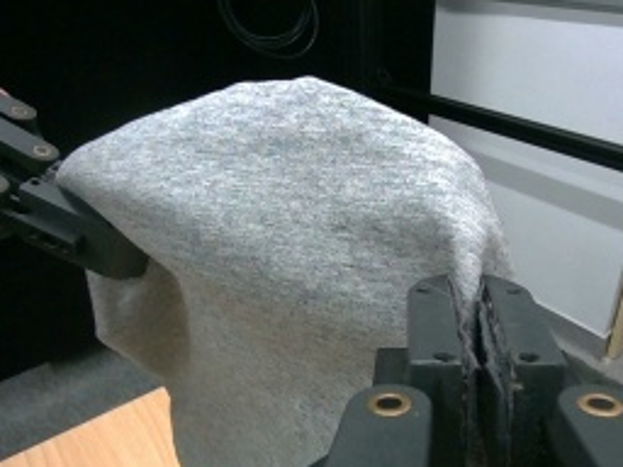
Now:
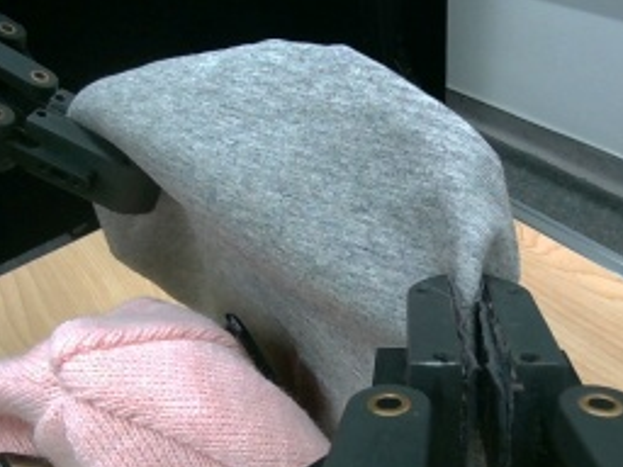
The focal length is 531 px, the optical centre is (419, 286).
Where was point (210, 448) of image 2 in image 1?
out of view
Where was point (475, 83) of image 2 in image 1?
hidden
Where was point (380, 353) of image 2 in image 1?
on the gripper
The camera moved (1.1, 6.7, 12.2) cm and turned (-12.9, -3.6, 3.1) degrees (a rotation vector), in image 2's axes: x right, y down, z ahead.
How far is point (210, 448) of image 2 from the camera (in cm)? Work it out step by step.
Same point in image 1: out of view, so can't triangulate
Estimated depth ≈ 12.3 cm
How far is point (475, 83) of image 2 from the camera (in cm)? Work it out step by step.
Same point in image 1: hidden, so can't triangulate
Estimated depth ≈ 165.0 cm
